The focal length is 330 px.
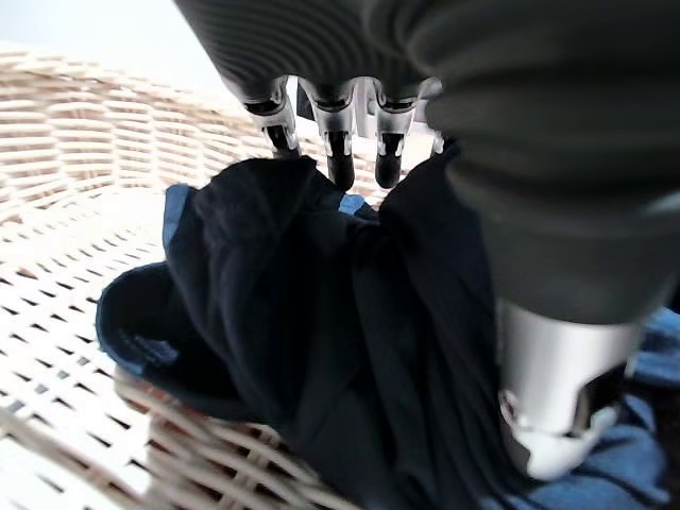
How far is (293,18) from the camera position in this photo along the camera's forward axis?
0.204 feet

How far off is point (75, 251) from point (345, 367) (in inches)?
6.79

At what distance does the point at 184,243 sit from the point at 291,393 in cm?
5.8

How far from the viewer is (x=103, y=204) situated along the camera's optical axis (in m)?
0.210

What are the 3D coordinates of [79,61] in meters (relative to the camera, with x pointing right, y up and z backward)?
(-0.153, 0.122, -0.189)

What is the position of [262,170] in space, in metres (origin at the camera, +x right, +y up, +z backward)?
(-0.028, 0.034, -0.109)

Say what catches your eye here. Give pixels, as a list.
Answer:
- cloth (320, 319)

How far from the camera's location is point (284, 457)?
9.7 centimetres

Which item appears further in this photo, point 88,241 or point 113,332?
point 88,241

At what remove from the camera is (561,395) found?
6.6 centimetres

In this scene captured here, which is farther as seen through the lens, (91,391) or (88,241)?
(88,241)

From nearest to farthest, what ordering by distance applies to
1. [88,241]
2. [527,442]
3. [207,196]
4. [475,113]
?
[475,113]
[527,442]
[207,196]
[88,241]

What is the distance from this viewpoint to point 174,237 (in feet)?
0.355

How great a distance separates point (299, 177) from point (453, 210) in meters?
0.052

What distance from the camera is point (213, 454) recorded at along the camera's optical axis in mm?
99

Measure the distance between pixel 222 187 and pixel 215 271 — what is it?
2.8cm

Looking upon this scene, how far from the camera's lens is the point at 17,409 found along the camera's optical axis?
99 mm

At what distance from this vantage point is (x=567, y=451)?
7.3cm
